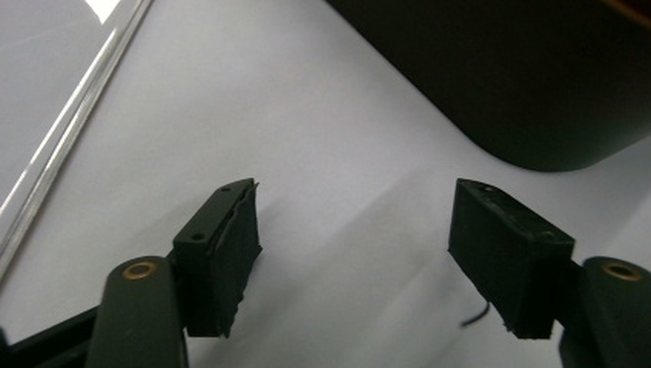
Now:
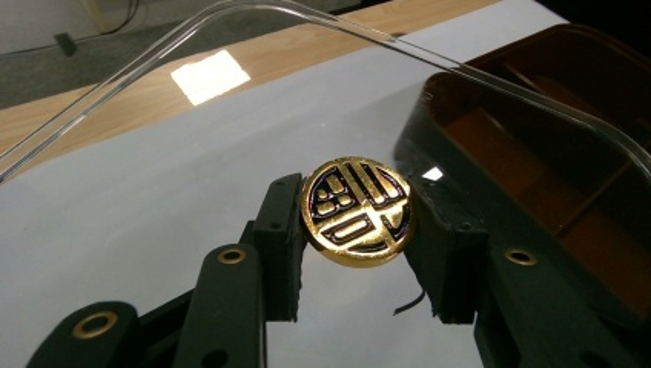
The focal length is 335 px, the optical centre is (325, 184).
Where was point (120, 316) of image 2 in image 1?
on the gripper
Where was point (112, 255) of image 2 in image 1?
out of view
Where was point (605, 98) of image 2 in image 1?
out of view
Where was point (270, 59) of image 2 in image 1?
out of view
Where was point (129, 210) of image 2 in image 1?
out of view
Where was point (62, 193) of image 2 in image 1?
out of view
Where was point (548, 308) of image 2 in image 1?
on the gripper
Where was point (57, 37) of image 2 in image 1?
out of view
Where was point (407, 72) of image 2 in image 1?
out of view
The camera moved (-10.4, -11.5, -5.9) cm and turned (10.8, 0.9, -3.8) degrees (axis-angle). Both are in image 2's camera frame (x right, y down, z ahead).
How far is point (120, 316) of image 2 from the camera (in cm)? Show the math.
In image 1: it moves with the camera, so can't triangulate
Depth by eye ≈ 5.6 cm
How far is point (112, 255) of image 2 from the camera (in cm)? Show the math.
In image 1: out of view, so can't triangulate
Depth by eye ≈ 20.1 cm
